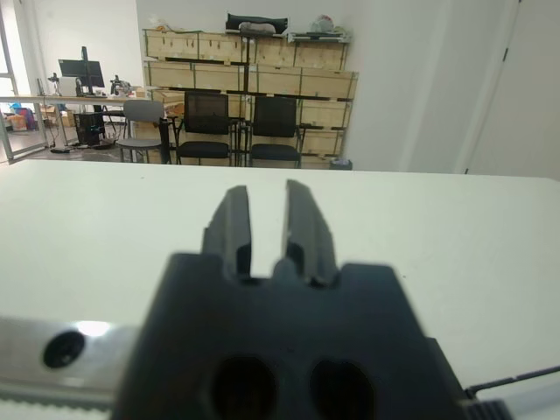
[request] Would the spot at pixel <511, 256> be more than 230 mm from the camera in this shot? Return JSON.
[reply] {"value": true}
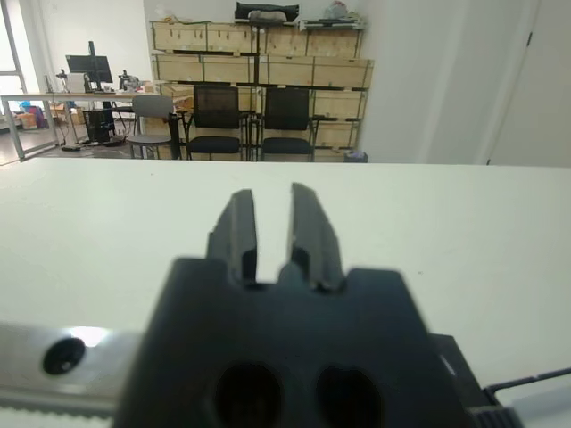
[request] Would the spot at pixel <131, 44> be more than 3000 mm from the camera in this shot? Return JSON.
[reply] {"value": true}
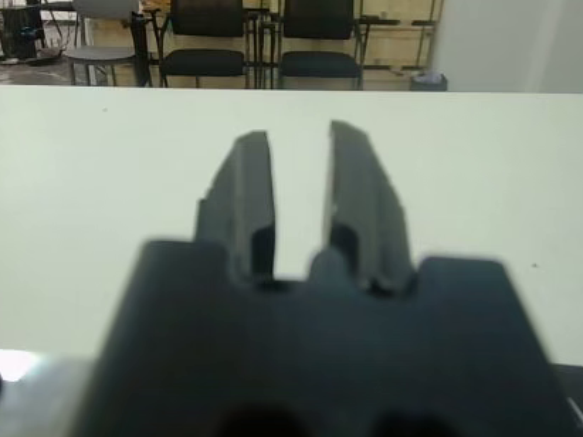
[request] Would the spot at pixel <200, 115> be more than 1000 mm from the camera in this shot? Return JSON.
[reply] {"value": false}
